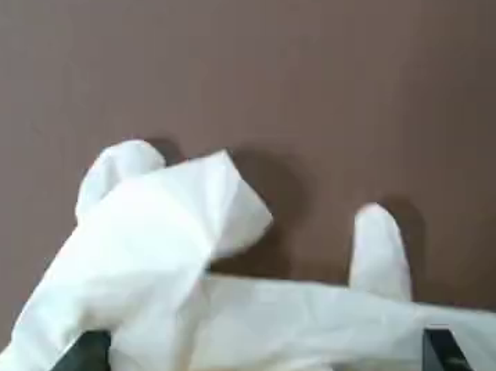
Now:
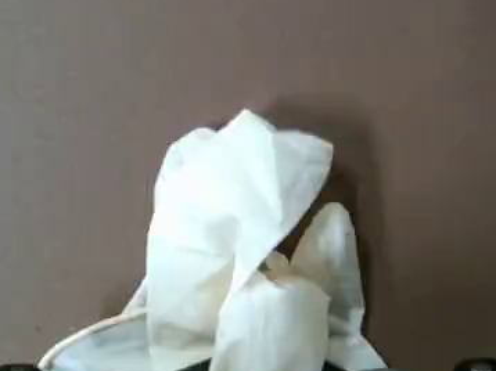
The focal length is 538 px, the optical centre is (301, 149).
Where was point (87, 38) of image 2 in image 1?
[61, 95]
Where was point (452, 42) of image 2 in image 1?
[377, 113]
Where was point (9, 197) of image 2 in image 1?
out of view
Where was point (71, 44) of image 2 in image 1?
[45, 100]
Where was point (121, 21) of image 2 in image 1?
[92, 82]
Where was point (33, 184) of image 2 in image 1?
out of view
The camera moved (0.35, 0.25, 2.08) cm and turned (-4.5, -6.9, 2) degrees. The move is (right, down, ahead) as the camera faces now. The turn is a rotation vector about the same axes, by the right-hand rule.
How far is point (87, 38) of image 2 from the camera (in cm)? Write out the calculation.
In image 1: (61, 95)
Lens distortion: small
Without the rotation = (61, 95) rotated by (4.5, 6.9, -2) degrees = (131, 62)
Parallax in x = 131 − 87 = 44 px
Pixels from centre = 131 − 301 = -170 px
Depth = (focal length × move right − pixels from centre × move ahead) ÷ parallax = (538 × 0.35 − (-170) × 2.08) ÷ 44 = (188.3 − (-353.6)) ÷ 44 = 541.9 ÷ 44 = 12.3 cm
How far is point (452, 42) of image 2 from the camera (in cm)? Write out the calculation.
In image 1: (377, 113)
Lens distortion: small
Without the rotation = (377, 113) rotated by (4.5, 6.9, -2) degrees = (443, 65)
Parallax in y = 65 − 42 = 23 px
Pixels from centre = 65 − 149 = -84 px
Depth = (focal length × move down − pixels from centre × move ahead) ÷ parallax = (538 × 0.25 − (-84) × 2.08) ÷ 23 = (134.5 − (-174.72)) ÷ 23 = 309.22 ÷ 23 = 13.4 cm
